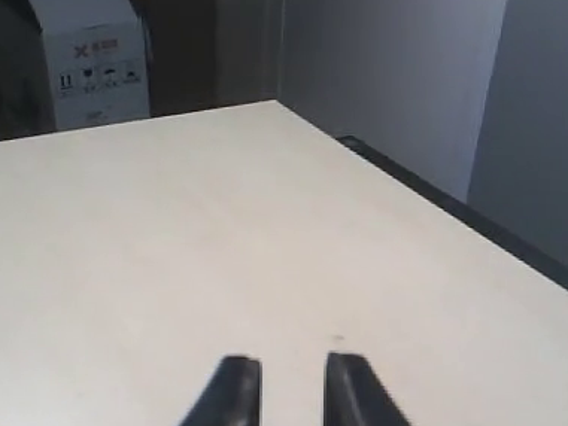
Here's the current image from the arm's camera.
**Question:** whats closer to the camera the spot at (206, 298) or the spot at (371, 94)
a) the spot at (371, 94)
b) the spot at (206, 298)
**Answer:** b

**Question:** Estimate the distance between the camera and the spot at (555, 231).
a) 219.9 inches
b) 69.1 inches
c) 123.3 inches
d) 38.8 inches
**Answer:** d

**Question:** Of the spot at (377, 2) and the spot at (367, 282), is the latter farther from the camera?
a) No
b) Yes
**Answer:** a

**Question:** Estimate how far from the lens the spot at (134, 167) is.
a) 28.2 inches
b) 40.7 inches
c) 58.9 inches
**Answer:** a

**Question:** Let me know the depth of the spot at (321, 277).
a) 77.2 inches
b) 41.5 inches
c) 143.4 inches
d) 22.3 inches
**Answer:** d

**Question:** Find the real distance, not the image one, between the spot at (377, 2) and the spot at (371, 94).
a) 3.7 inches
b) 6.3 inches
**Answer:** b

